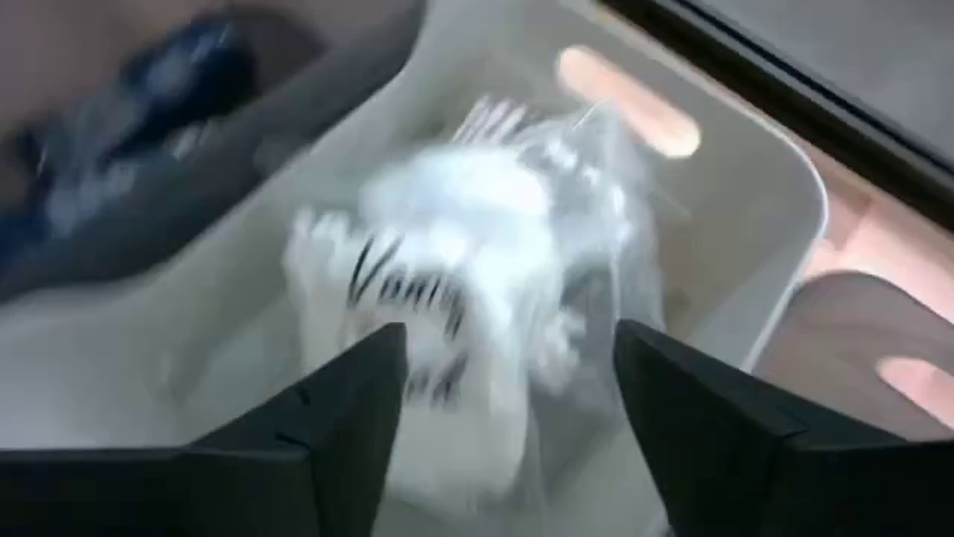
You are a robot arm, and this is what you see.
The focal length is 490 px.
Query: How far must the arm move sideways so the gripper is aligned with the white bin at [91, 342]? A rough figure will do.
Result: left 11 centimetres
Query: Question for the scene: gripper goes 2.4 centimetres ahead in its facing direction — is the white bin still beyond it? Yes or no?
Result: no
